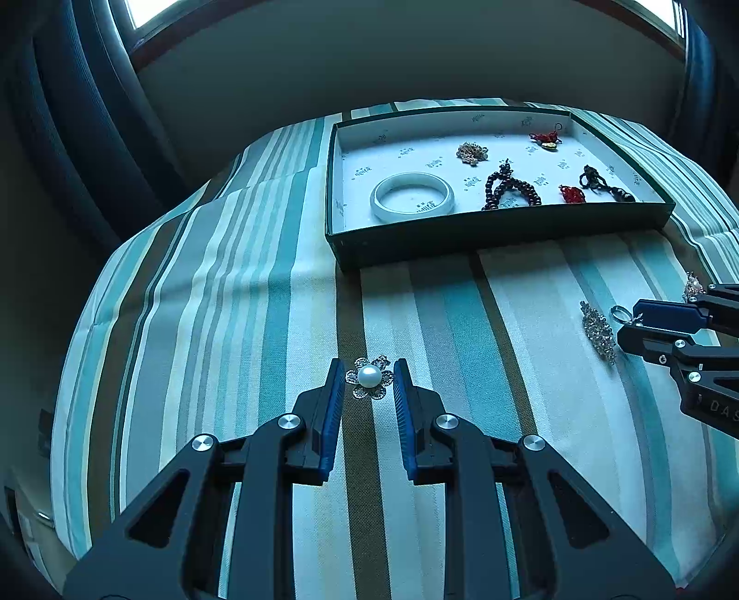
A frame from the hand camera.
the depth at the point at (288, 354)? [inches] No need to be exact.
7 inches
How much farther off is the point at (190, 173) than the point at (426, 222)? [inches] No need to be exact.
20 inches
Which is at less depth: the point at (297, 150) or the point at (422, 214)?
the point at (422, 214)
